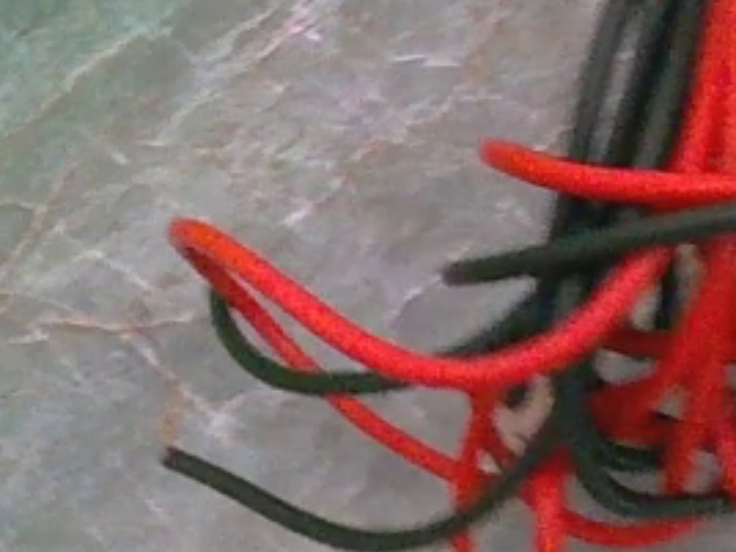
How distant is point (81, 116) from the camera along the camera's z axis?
0.22m

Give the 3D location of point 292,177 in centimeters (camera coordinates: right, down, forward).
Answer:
(-1.3, -1.8, 20.3)

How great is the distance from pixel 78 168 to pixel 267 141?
3.5 centimetres

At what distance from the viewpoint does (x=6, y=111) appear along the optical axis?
0.720ft

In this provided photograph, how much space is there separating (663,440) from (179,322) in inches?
3.72

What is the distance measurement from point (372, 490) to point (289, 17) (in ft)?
0.30

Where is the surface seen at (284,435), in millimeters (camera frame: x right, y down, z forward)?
(-14, 27, 187)

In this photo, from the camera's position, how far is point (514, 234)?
7.51 inches

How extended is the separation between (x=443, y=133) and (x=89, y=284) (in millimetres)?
69

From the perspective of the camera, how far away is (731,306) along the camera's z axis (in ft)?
0.39

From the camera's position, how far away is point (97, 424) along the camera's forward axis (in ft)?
0.64

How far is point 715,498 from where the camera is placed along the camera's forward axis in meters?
0.13

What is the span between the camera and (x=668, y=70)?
0.12m

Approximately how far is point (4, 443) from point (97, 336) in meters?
0.02

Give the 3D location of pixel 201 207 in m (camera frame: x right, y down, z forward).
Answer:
(-0.029, -0.012, 0.205)

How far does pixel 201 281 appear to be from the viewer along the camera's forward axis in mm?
199

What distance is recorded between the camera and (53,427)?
0.20 metres
